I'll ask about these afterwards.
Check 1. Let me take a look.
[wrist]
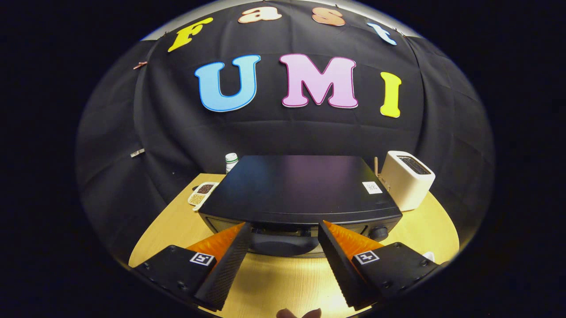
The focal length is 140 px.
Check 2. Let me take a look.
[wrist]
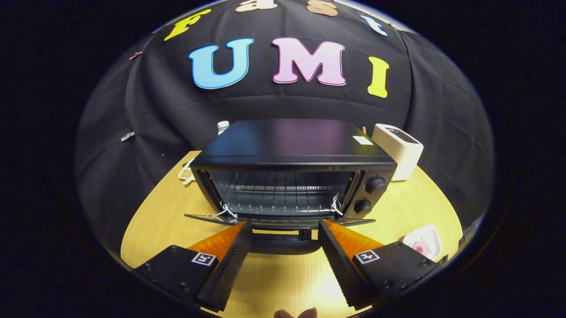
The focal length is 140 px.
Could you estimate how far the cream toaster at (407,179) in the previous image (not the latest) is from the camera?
~33.3 centimeters.
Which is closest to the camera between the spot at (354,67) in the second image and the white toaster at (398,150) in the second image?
The white toaster at (398,150) in the second image.
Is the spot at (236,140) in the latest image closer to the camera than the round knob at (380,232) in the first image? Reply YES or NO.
NO.
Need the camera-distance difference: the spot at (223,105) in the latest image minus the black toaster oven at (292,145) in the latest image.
~39.7 centimeters.
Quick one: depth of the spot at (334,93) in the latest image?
~62.9 centimeters.
